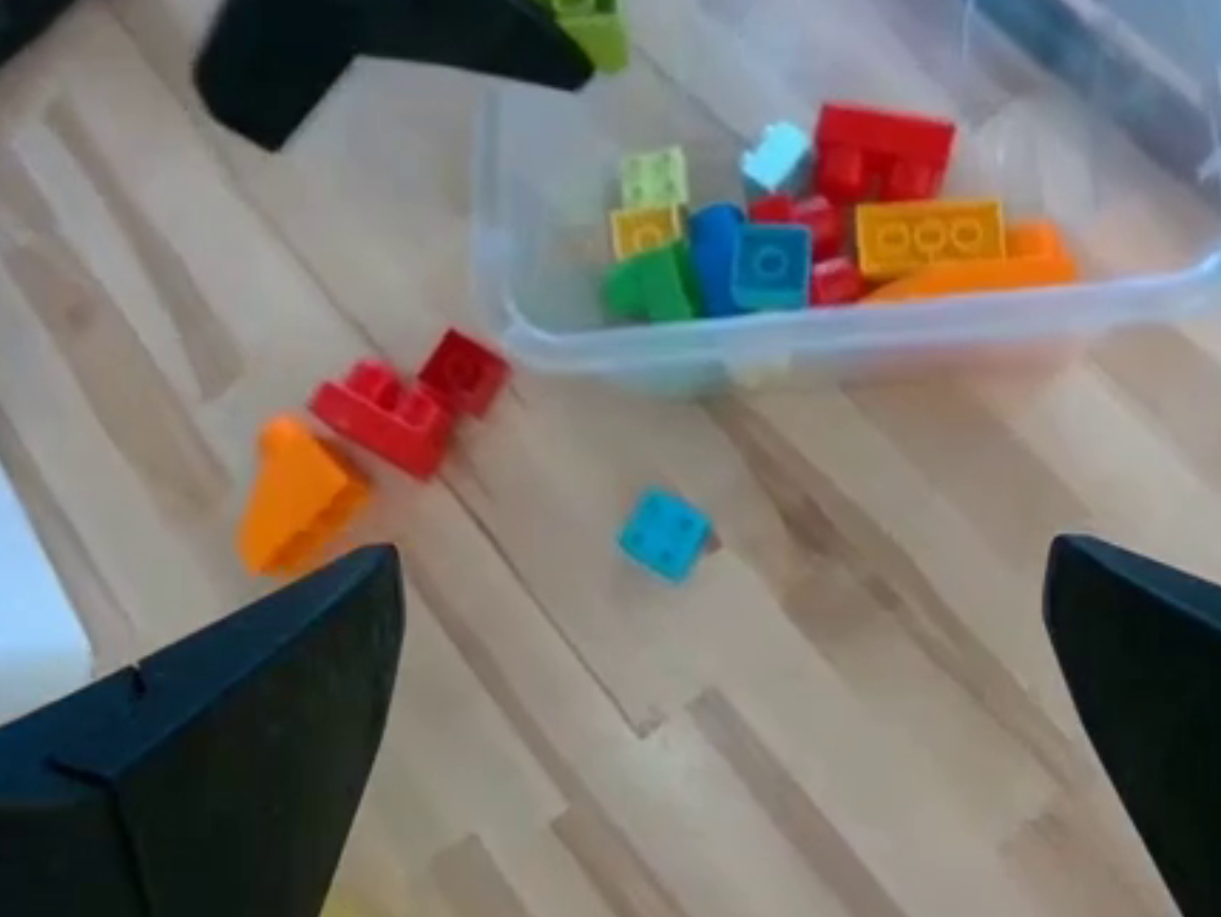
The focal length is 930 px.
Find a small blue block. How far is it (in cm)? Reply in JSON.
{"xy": [663, 532], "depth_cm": 41.8}
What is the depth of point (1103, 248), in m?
0.430
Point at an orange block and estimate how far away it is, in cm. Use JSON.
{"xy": [296, 486], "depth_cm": 44.4}
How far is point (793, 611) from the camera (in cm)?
42.1
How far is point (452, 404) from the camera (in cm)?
45.4
